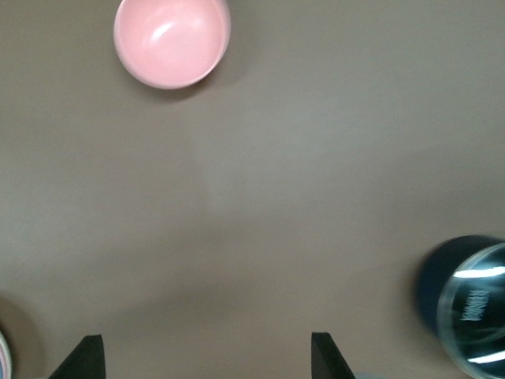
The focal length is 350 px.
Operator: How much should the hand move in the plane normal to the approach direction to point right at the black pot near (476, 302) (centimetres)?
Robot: right: 29.0 cm, down: 6.9 cm
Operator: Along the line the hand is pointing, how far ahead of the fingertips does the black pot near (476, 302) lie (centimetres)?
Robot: about 22.2 cm
